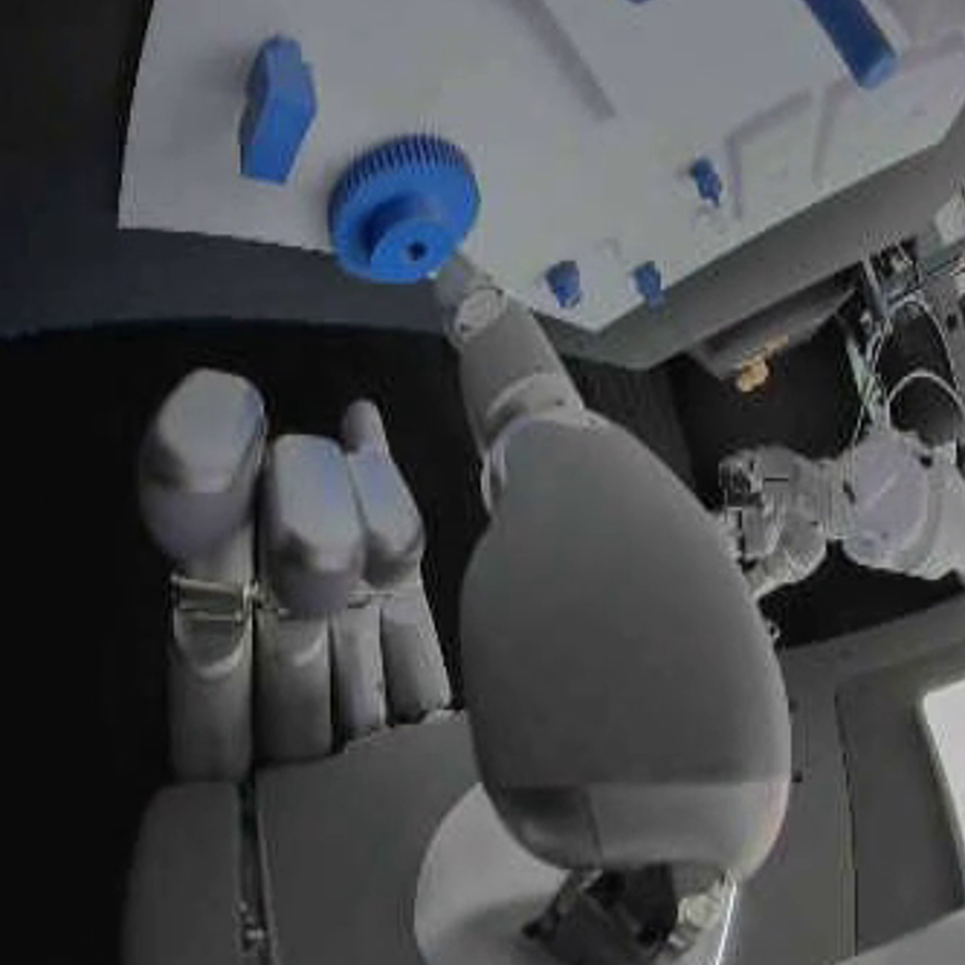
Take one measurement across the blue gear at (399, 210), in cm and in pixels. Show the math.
Real size ≈ 5.6 cm
Edge pixels: (344, 266), (459, 151)
Apparent size = √((459 - 344)² + (266 - 151)²) = 163 px
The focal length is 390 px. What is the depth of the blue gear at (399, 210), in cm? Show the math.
Distance = focal length × real size / apparent size = 390 × 5.6 / 163 = 13.4 cm
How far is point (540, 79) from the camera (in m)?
0.10
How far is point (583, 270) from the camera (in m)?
0.25
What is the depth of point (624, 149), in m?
0.14
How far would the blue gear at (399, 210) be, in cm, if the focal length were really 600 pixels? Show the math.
Distance = focal length × real size / apparent size = 600 × 5.6 / 163 = 20.6 cm
